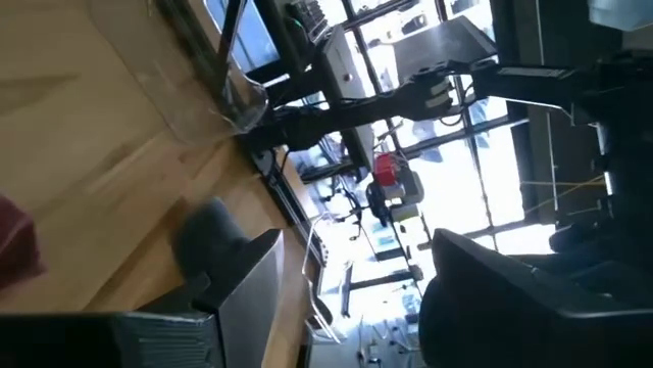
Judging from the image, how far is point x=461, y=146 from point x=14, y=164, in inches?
169.6
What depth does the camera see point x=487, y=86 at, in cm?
47.4
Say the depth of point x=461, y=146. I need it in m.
4.135
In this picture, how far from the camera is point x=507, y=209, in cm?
424.7
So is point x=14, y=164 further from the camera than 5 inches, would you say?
Yes.
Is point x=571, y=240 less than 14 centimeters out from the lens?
No.
